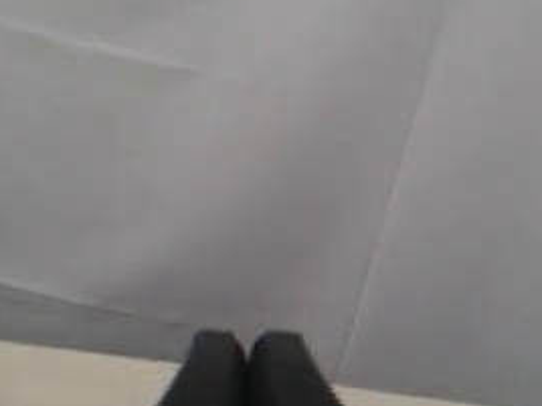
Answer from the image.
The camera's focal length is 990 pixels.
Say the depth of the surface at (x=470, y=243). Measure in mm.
975mm

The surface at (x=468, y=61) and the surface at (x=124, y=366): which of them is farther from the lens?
The surface at (x=468, y=61)

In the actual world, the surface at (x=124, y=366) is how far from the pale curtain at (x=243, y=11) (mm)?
363mm

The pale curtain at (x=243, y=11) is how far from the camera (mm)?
907mm

